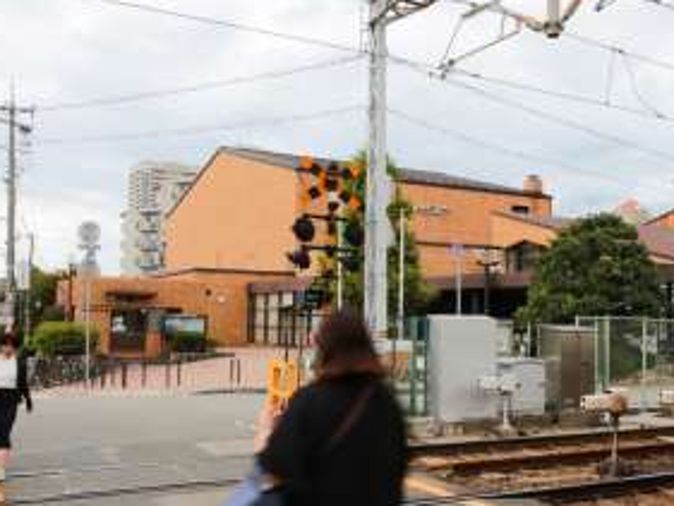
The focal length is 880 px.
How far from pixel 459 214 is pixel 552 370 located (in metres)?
38.9

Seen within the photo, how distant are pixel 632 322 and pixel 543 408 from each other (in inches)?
220

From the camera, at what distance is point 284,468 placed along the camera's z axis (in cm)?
316

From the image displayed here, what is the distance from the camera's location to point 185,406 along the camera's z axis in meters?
19.3

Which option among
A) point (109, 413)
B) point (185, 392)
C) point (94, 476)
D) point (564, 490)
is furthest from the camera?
point (185, 392)

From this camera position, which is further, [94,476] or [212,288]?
[212,288]

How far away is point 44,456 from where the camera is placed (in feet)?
38.8

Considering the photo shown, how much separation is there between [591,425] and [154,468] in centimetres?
768

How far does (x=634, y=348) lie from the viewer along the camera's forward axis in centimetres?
1884

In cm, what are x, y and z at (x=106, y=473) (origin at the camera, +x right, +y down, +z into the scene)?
(-254, 252, 1044)

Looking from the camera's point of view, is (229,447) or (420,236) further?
(420,236)

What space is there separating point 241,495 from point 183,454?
893 cm

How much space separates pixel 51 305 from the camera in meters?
62.5

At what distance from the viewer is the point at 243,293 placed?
49477mm

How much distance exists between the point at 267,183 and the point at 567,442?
41432 mm

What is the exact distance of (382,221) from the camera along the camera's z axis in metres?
14.9

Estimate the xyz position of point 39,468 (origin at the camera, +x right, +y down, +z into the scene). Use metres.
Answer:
(-3.39, 2.54, 10.86)

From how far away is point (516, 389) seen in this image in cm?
1421

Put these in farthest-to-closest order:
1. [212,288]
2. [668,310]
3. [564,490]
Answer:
1. [212,288]
2. [668,310]
3. [564,490]

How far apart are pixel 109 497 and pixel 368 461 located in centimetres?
651

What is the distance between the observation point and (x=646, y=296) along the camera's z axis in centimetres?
2908

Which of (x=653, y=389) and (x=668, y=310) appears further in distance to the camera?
(x=668, y=310)

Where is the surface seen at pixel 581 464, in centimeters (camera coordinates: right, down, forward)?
(317, 273, 1100)
